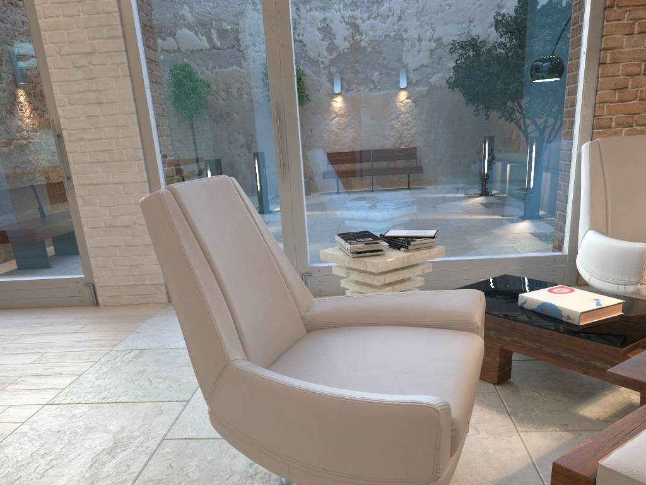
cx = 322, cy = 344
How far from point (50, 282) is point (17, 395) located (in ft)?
5.73

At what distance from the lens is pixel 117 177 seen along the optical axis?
3853 mm

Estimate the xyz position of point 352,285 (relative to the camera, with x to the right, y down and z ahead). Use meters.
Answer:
(0.17, -0.33, 3.08)

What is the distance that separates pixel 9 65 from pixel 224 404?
11.5ft

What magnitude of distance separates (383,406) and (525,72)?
124 inches

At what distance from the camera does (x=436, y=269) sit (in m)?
3.95

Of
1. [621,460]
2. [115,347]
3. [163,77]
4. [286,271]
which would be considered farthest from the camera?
[163,77]

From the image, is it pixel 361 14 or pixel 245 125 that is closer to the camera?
pixel 361 14

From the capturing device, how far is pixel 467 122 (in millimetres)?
3646

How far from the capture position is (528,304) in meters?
2.37

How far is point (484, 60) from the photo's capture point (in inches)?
138

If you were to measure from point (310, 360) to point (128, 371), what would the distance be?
5.01 feet

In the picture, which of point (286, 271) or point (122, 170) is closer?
point (286, 271)

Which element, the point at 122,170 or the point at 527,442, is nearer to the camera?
the point at 527,442

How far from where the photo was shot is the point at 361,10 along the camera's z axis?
3465mm

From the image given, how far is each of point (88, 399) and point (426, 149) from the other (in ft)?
8.69

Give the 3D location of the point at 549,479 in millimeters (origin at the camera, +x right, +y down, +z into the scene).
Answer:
(744, 440, 1810)

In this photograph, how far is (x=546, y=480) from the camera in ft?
5.91

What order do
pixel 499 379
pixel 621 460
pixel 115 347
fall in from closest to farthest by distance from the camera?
1. pixel 621 460
2. pixel 499 379
3. pixel 115 347

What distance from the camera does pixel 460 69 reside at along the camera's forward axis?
354cm

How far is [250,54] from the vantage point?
360 centimetres

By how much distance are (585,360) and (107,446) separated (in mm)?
1895

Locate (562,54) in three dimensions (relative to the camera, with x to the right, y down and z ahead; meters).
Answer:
(1.51, -1.83, 3.47)
